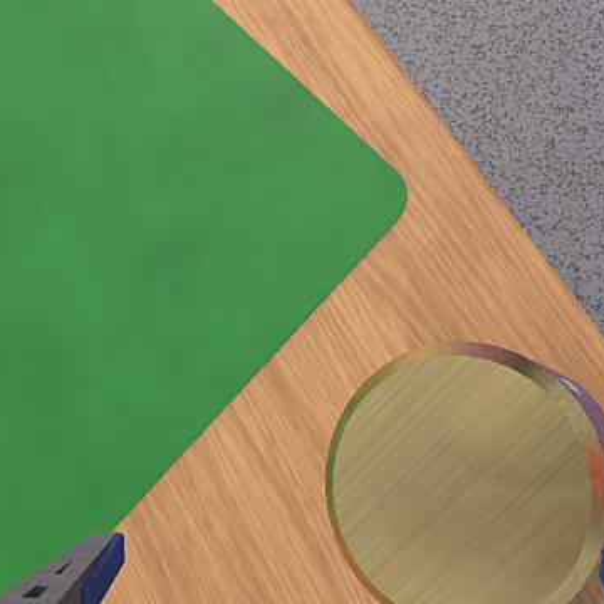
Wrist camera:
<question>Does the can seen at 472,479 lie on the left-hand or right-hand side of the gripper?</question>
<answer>The can seen at 472,479? right.</answer>
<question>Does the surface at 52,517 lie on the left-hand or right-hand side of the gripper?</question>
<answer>The surface at 52,517? left.</answer>
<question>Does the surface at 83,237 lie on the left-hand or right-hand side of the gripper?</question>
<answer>The surface at 83,237? left.</answer>
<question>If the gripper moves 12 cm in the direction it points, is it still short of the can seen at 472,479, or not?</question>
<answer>No.</answer>
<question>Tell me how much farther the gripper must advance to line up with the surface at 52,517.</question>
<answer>Around 21 cm forward.</answer>
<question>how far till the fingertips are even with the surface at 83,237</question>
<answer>Looks like 26 cm.</answer>
